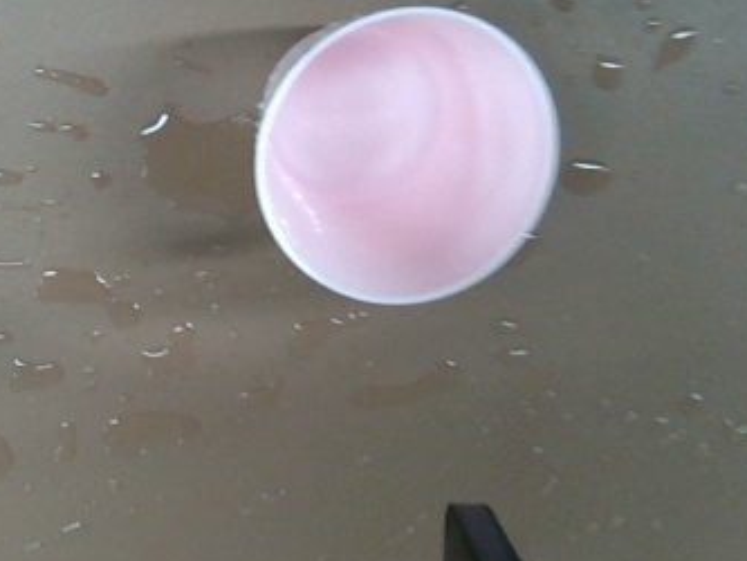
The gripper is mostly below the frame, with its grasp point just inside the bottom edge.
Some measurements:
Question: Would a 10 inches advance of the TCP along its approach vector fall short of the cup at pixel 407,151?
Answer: No

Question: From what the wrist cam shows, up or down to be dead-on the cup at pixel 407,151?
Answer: Up

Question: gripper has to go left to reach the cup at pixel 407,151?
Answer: No

